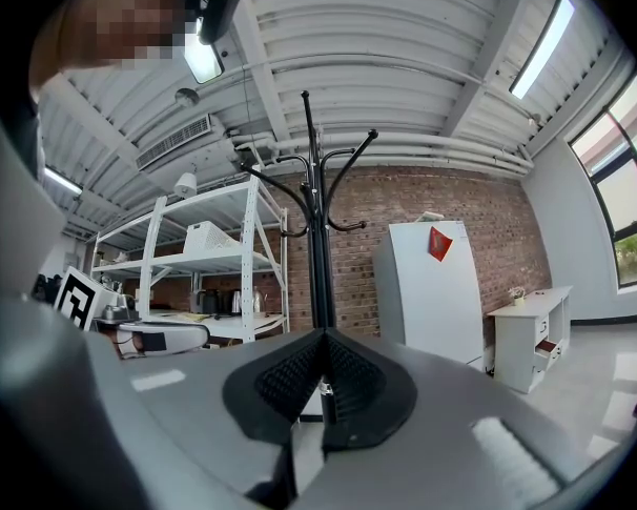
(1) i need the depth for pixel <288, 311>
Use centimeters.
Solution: 125.1 cm
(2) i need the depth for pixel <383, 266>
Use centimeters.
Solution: 99.3 cm
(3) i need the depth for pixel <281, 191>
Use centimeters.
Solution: 164.1 cm
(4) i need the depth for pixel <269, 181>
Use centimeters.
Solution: 37.3 cm
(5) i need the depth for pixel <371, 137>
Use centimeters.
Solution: 27.9 cm
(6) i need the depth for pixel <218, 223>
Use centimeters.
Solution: 136.2 cm
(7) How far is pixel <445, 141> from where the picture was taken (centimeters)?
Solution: 110.1 cm
